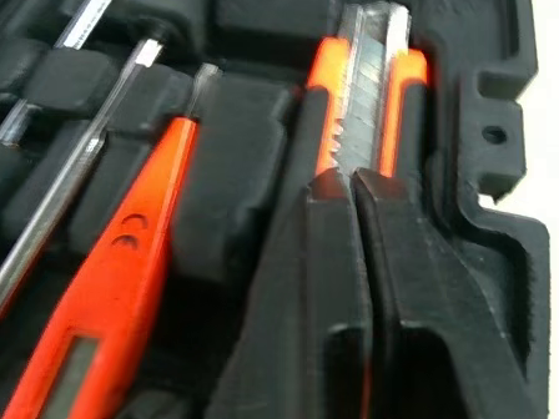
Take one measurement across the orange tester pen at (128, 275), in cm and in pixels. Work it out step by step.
Physical size ≈ 1.5 cm
Edge pixels: (88, 255), (161, 292)
Size in the image = √((161 − 88)² + (292 − 255)²) = 82 px
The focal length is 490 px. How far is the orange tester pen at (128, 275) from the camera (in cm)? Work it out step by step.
Depth = focal length × physical size / size in the image = 490 × 1.5 / 82 = 9.0 cm
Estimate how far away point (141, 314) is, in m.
0.08
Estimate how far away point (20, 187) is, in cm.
10.5
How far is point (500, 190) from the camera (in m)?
0.10
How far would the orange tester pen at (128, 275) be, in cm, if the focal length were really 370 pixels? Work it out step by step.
Depth = focal length × physical size / size in the image = 370 × 1.5 / 82 = 6.8 cm
